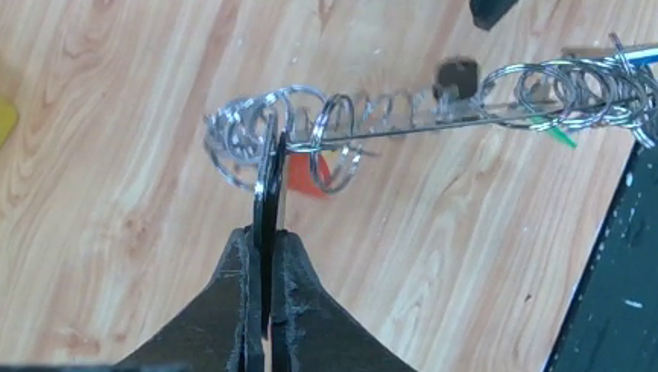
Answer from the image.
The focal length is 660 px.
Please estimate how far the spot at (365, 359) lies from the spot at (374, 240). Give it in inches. About 13.3 in.
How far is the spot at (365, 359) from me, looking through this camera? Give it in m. About 0.082 m.
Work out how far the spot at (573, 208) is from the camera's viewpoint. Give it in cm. About 40.1 cm.
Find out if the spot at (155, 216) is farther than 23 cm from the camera Yes.
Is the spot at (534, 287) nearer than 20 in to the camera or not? Yes.
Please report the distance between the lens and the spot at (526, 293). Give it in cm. About 40.4 cm.
